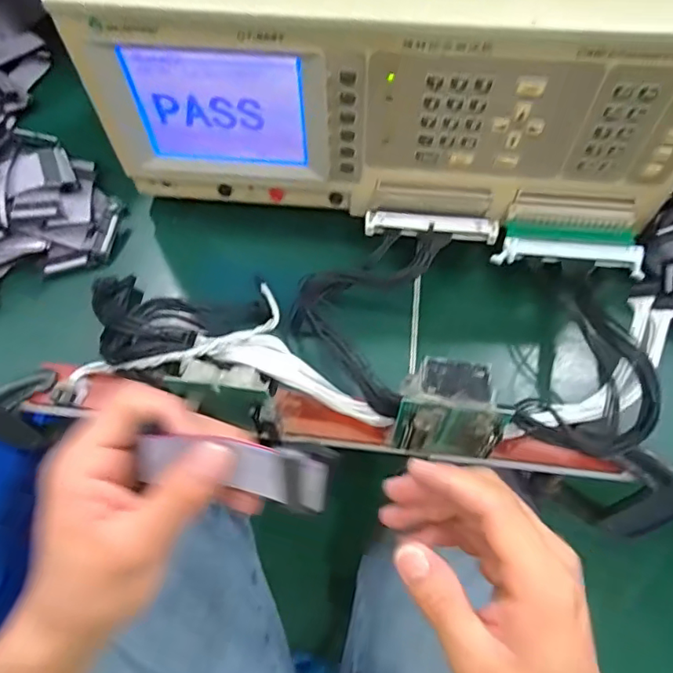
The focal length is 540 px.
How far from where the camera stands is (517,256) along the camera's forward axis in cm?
41.2

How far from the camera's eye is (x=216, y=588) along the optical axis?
0.42 meters

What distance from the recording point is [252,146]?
0.41 meters

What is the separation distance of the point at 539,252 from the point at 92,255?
14.03 inches

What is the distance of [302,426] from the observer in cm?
38.6

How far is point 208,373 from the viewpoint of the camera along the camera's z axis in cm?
32.8

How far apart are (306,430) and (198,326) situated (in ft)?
0.37

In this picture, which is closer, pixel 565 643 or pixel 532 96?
pixel 565 643

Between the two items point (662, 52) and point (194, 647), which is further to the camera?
point (194, 647)

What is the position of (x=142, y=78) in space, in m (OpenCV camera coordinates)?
(-0.132, -0.175, 0.368)

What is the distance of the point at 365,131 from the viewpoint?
0.38 meters

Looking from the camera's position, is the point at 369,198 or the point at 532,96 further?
the point at 369,198

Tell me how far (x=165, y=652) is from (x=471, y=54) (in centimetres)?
44.0

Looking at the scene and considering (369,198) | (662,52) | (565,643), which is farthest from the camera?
(369,198)

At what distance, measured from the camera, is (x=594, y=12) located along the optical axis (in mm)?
312

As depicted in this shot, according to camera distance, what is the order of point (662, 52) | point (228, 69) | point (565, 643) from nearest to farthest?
point (565, 643) → point (662, 52) → point (228, 69)

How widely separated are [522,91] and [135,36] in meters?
0.24

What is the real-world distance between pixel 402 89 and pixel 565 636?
0.32m

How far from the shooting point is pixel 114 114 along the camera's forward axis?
39.1 cm

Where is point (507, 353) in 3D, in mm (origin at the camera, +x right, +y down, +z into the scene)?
(131, 13, 416)

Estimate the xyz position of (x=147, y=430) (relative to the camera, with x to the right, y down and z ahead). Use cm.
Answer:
(-8.7, 4.3, 24.9)

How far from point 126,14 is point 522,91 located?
24.7 centimetres

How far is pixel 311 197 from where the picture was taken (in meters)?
0.45
